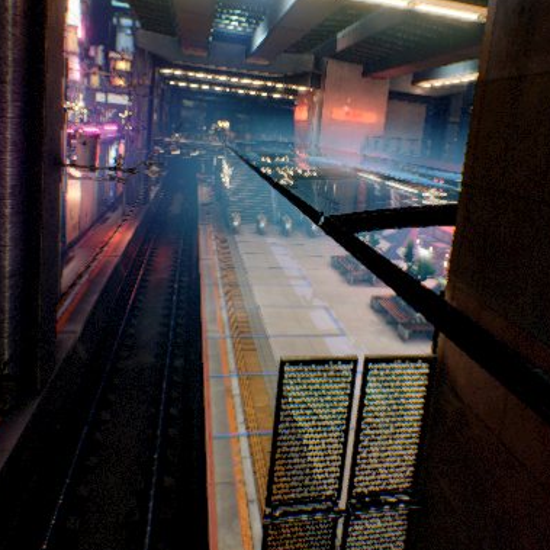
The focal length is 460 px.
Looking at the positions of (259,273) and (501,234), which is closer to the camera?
(501,234)

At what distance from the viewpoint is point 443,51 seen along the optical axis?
89.4 ft

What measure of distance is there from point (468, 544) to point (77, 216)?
23.9 meters

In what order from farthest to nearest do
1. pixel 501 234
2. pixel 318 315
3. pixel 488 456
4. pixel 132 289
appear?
pixel 132 289 > pixel 318 315 > pixel 488 456 > pixel 501 234

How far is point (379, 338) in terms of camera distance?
64.1 feet

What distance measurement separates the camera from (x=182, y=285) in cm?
2711

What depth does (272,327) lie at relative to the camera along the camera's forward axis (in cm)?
1984

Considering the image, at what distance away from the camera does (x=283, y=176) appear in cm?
1482

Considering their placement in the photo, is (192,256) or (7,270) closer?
(7,270)

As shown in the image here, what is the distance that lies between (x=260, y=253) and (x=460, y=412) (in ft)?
80.0

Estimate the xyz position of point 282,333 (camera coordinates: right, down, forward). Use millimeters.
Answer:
(377, 2179, 19377)

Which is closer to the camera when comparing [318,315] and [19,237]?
[19,237]

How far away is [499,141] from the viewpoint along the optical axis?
573cm

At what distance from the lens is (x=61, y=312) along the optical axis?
1974cm

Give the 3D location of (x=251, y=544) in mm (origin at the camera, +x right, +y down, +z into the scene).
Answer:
(-386, 5160, 10172)

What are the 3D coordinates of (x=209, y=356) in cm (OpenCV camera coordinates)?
(-221, 269, 1724)

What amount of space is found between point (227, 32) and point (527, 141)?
34055 millimetres

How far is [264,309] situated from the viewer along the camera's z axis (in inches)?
849

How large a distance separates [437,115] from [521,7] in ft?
150

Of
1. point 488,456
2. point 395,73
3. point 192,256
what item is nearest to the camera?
point 488,456

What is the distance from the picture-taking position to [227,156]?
45.6 meters

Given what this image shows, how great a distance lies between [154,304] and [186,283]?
138 inches

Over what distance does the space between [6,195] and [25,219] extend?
904 millimetres
